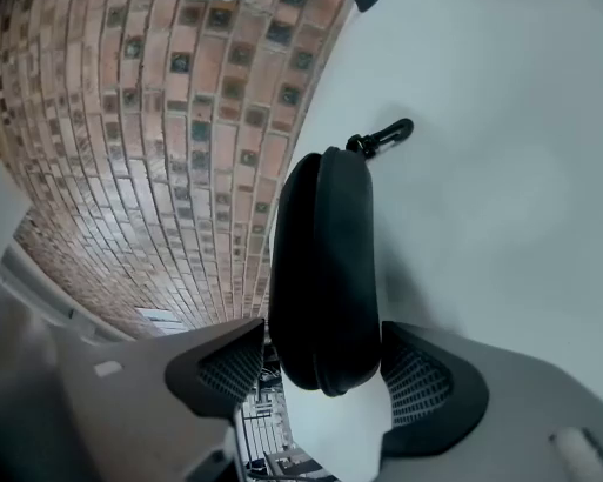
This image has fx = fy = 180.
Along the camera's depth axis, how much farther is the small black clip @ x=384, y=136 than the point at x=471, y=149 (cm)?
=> 5.2 centimetres.
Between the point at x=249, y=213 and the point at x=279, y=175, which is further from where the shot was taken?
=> The point at x=249, y=213.
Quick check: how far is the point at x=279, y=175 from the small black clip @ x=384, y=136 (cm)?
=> 39.7 centimetres.
